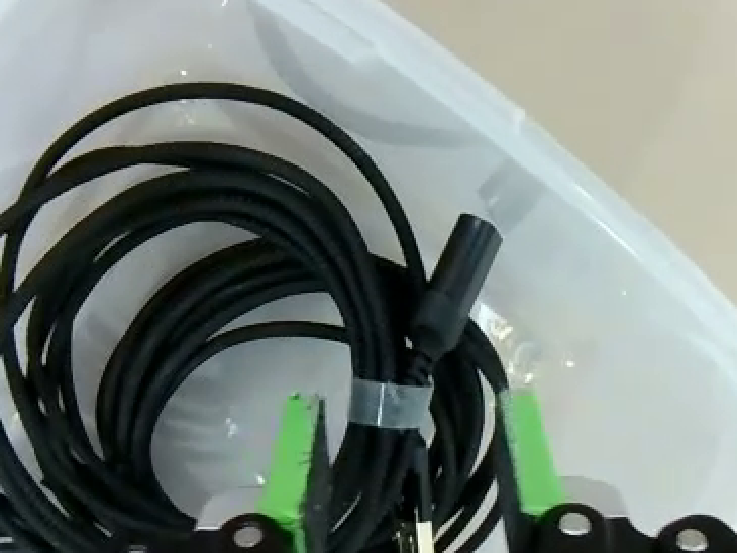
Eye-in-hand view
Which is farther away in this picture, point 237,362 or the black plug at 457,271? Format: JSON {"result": "point 237,362"}
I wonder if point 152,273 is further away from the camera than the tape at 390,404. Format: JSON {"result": true}
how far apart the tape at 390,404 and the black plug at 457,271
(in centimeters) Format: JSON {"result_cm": 3.7}
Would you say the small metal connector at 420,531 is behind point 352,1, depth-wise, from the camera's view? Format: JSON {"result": true}
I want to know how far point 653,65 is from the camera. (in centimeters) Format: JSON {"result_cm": 22.9}
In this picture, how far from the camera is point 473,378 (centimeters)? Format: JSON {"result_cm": 20.7}
